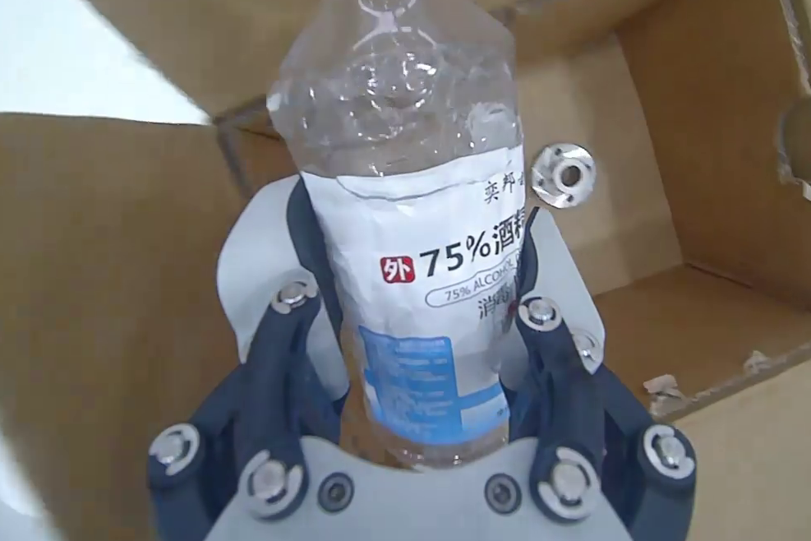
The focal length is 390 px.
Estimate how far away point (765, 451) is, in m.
0.20
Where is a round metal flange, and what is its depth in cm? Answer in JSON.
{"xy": [563, 171], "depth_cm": 33.7}
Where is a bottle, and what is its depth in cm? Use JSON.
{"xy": [394, 95], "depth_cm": 8.2}
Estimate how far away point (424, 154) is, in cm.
8.6
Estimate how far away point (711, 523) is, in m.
0.19
